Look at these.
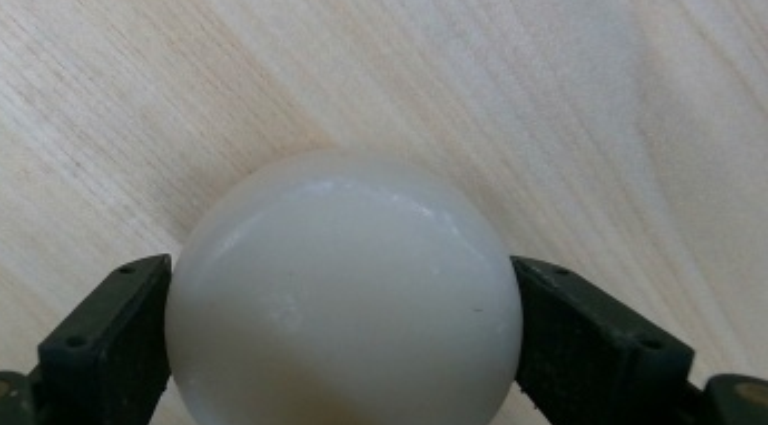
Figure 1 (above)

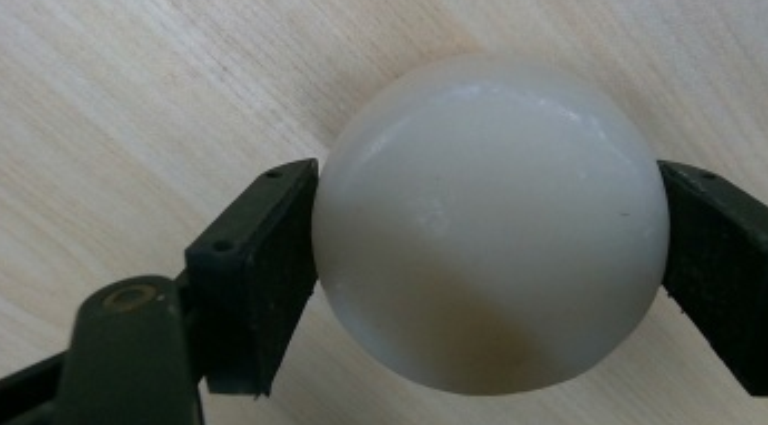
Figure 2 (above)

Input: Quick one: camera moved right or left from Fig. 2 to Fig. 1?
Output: right
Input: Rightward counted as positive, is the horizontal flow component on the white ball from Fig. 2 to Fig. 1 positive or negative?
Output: negative
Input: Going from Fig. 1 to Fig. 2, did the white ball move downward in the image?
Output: no
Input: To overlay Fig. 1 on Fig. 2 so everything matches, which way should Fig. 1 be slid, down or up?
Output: up
